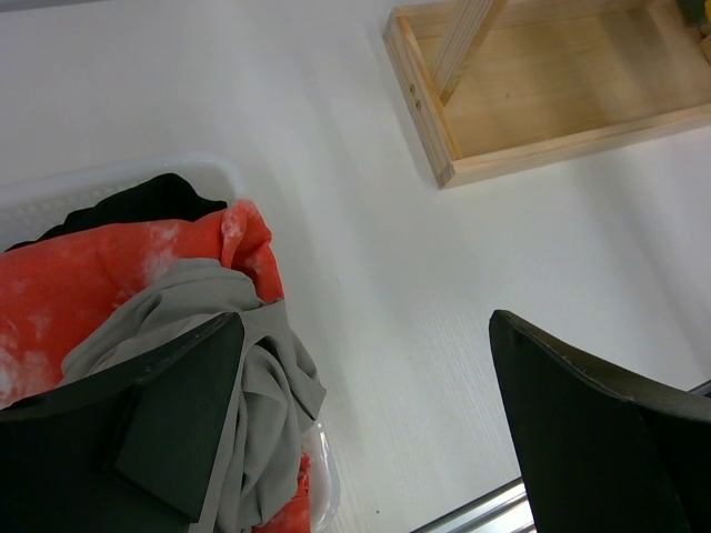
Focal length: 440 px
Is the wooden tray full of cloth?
No, no cloth is visible in it
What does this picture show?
A dark two-fingered gripper is above a white surface, with a white bin of red, grey and black cloth on the left and a light wooden tray at the upper right.
Which one's nearer, pixel 483,321 or the white bin at pixel 111,183?
The white bin at pixel 111,183 is closer to the camera.
I want to know how far pixel 228,120 is from the camera. Report lengths in millimeters.
About 526 millimeters.
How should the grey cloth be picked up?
Pinch a loose fold and lift
